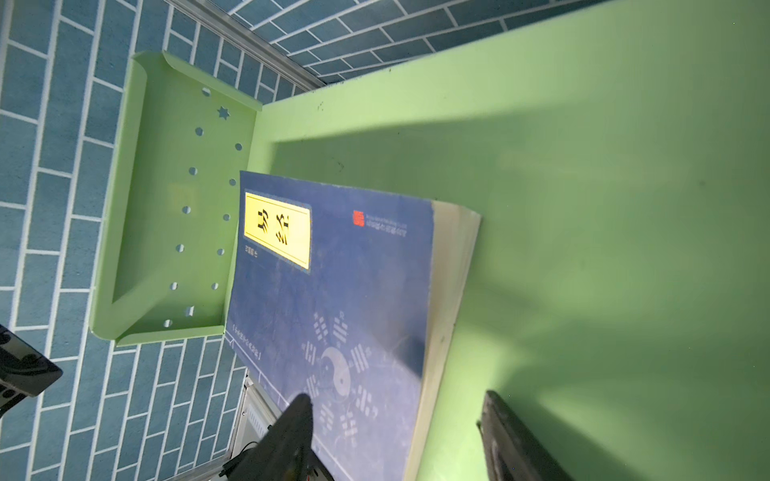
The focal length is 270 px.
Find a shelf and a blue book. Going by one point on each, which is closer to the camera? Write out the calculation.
Shelf: pixel (584, 209), depth ≈ 8.6 cm
Blue book: pixel (333, 291), depth ≈ 12.8 cm
Comparison: 8.6 < 12.8
Answer: shelf
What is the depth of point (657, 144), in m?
0.077
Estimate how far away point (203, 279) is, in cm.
24.0
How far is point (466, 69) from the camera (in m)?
0.117
